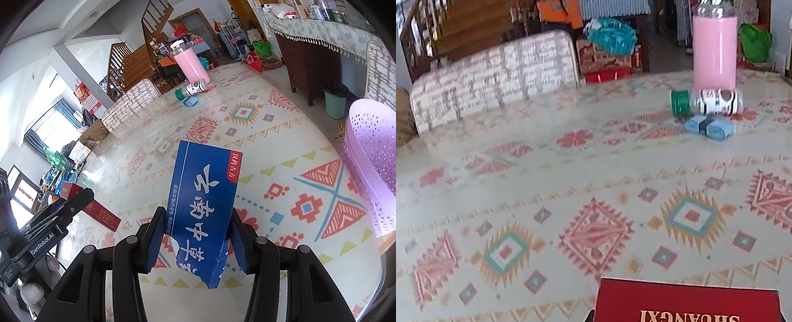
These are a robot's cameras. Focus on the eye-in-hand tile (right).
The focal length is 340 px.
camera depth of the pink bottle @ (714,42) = 464 mm
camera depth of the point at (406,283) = 316 mm
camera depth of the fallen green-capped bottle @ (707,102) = 455 mm
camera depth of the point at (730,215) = 291 mm
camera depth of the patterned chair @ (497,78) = 719 mm
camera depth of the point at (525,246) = 318 mm
